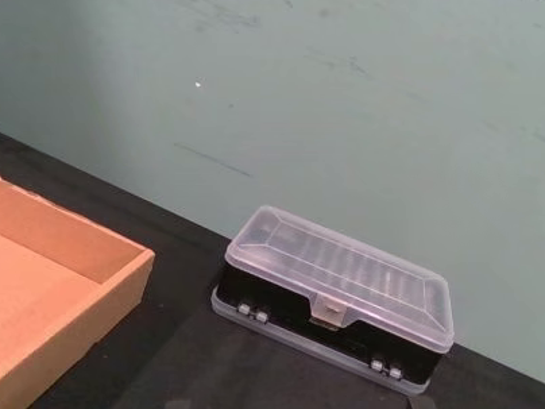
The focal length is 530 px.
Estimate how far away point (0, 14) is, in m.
0.77
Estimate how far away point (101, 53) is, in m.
0.73
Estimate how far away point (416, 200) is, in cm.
65.7
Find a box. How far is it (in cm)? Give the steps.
Location: (348, 303)
Edges: (225, 253), (451, 346)
Apparent size = √((451 - 225)² + (346 - 253)²) = 244 px
Physical size ≈ 15.1 cm
Depth = focal length · physical size / apparent size = 530 · 15.1 / 244 = 32.8 cm
